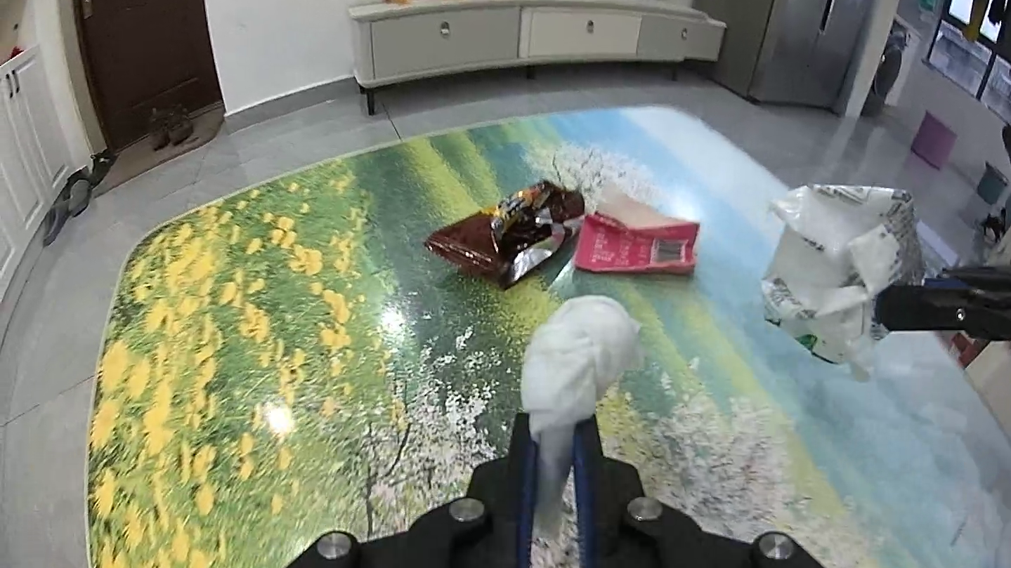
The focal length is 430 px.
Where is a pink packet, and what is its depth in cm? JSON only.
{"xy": [635, 251], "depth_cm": 24.9}
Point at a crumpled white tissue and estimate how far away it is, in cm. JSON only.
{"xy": [581, 357], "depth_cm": 12.0}
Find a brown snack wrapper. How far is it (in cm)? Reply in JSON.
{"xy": [510, 232], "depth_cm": 23.4}
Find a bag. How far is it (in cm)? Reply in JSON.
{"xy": [834, 262], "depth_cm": 13.9}
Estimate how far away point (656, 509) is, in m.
0.078
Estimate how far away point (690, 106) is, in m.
1.771
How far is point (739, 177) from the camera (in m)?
0.359
